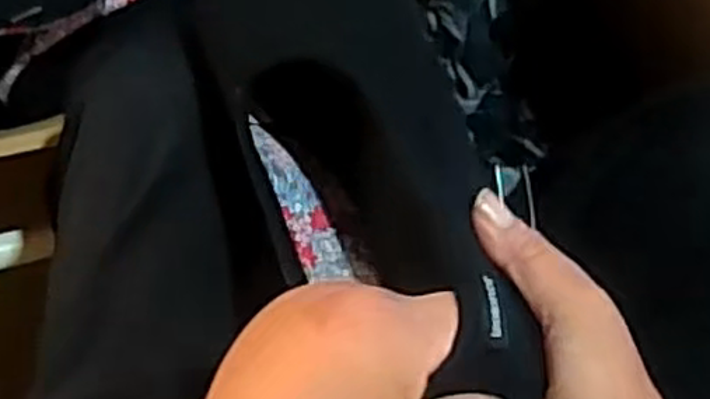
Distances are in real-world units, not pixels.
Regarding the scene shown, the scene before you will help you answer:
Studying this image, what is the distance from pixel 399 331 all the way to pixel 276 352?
0.137 ft

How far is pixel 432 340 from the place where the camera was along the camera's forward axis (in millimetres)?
315

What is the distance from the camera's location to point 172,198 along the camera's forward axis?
44.1cm

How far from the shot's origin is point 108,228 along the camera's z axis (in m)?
0.439

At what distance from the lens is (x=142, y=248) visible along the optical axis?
44.0cm

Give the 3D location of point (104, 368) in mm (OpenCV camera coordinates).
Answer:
(-117, 79, 441)

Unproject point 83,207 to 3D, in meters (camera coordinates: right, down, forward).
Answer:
(-0.132, 0.004, 0.459)

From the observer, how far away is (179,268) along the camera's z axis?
44.4 cm

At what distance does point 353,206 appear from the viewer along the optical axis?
423mm

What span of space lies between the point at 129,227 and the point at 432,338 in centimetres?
18.4

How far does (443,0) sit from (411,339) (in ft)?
1.748

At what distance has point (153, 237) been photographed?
1.447 feet

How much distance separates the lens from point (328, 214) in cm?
42.2

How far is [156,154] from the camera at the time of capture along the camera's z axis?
436mm

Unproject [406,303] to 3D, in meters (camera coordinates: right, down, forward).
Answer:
(0.018, 0.035, 0.317)
